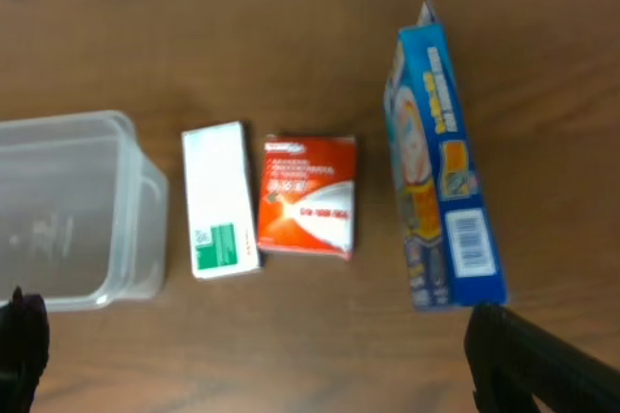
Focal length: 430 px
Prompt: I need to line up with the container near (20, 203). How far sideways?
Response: About 22.5 centimeters to the left, I think.

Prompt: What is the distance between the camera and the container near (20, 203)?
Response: It's 39.9 centimeters away.

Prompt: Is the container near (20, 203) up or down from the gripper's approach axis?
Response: Move down.

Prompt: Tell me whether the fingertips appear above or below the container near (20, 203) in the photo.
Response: The fingertips appear below the container near (20, 203) in the photo.

